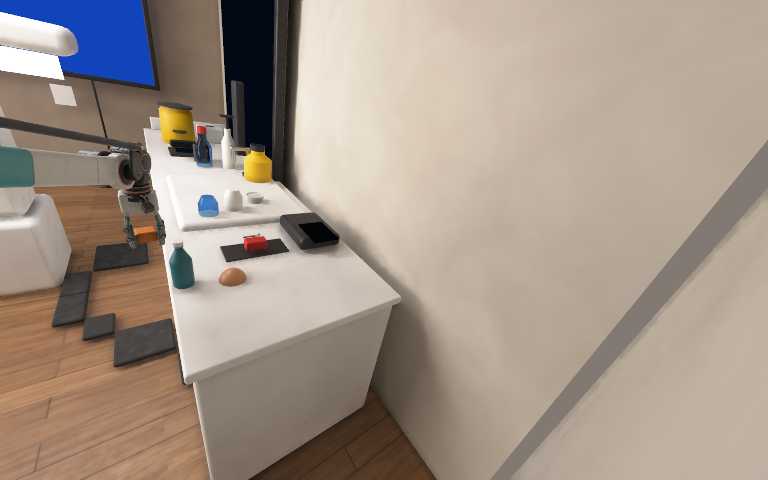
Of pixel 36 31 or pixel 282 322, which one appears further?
pixel 36 31

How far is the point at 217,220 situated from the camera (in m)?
1.514

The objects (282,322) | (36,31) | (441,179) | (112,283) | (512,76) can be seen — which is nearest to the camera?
(512,76)

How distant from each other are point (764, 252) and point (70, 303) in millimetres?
3097

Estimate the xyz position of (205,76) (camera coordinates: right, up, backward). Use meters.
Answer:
(-2.478, 2.270, -3.754)

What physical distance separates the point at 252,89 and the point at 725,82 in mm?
2785

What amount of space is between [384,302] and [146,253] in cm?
253.6

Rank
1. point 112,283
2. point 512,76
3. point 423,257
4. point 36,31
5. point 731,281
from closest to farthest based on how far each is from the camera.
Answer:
1. point 731,281
2. point 512,76
3. point 423,257
4. point 36,31
5. point 112,283

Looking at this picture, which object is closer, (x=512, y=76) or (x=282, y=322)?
(x=512, y=76)

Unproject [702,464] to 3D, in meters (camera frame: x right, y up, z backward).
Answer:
(0.181, -0.128, -0.154)

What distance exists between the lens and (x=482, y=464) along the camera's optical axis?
3.984ft

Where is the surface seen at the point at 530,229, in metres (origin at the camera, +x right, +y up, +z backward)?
(0.494, 0.035, -0.913)

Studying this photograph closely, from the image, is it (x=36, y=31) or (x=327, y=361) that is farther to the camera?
(x=36, y=31)

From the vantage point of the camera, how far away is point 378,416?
1.701 metres

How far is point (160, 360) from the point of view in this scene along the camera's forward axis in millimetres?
1725

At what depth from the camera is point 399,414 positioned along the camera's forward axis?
1.659 meters

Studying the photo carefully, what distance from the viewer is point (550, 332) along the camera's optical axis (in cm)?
91.0

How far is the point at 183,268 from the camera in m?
1.034

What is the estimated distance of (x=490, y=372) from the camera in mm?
1114

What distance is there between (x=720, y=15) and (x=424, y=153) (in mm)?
839

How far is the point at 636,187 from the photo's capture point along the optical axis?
0.696 meters

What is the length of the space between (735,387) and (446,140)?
1071mm

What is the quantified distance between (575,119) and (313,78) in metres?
1.712
